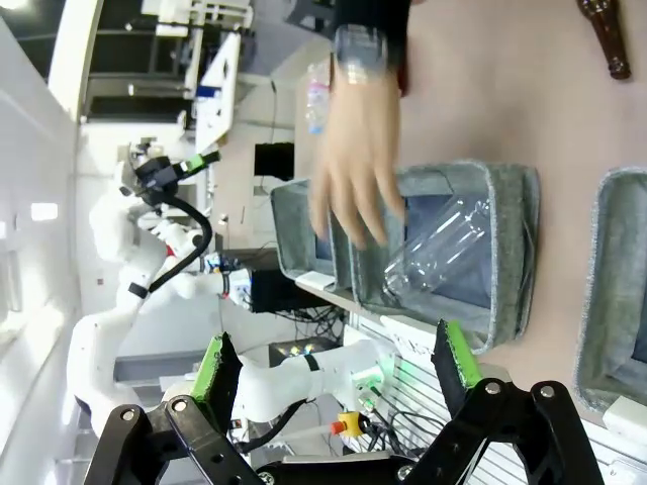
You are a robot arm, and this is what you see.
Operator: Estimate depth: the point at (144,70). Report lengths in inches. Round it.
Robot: 181 in
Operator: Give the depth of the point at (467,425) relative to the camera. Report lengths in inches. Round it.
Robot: 3 in
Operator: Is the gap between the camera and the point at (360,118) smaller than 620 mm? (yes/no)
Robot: yes
